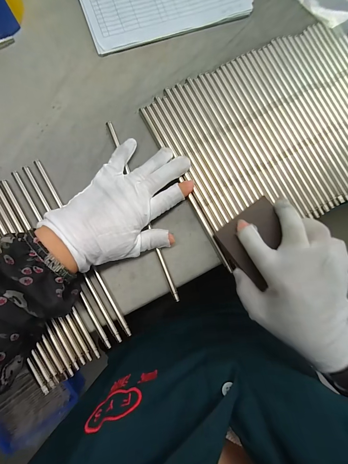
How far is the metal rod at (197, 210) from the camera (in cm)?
28.1
